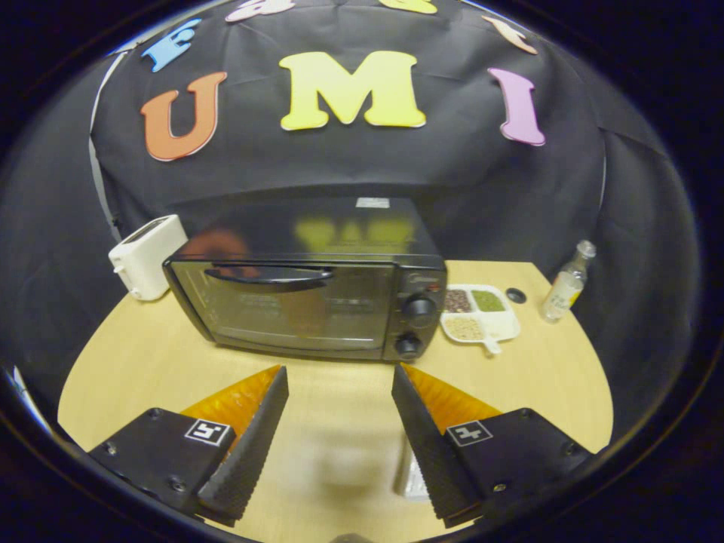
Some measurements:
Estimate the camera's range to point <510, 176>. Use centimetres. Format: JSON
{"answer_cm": 54.6}
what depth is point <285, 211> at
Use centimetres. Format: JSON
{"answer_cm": 35.2}
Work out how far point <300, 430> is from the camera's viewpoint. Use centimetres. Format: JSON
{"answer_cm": 23.4}
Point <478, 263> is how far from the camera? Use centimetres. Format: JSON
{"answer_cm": 58.2}
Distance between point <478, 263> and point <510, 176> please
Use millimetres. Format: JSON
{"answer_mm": 318}
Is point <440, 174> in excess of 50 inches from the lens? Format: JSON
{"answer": false}
